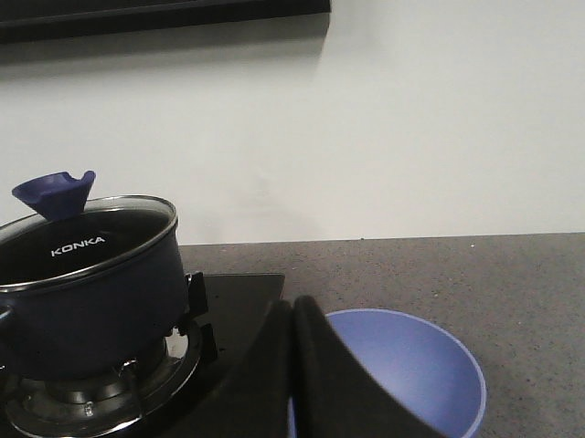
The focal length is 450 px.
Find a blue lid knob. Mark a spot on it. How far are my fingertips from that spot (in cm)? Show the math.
Where the fingertips would meet: at (298, 330), depth ~ 11.7 cm
Blue lid knob: at (58, 196), depth ~ 35.7 cm
Ahead = object depth - fingertip depth = 35.7 - 11.7 = 24.0 cm
Right of the fingertips ~ -18.9 cm
Down from the fingertips ~ -4.2 cm
Distance = sqrt(ahead**2 + right**2 + down**2) = sqrt(24.0**2 + (-18.9)**2 + (-4.2)**2) = 30.8 cm
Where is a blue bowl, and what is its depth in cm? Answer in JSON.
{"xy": [417, 360], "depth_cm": 35.2}
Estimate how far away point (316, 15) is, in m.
0.548
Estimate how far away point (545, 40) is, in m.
0.538
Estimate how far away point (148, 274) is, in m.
0.346
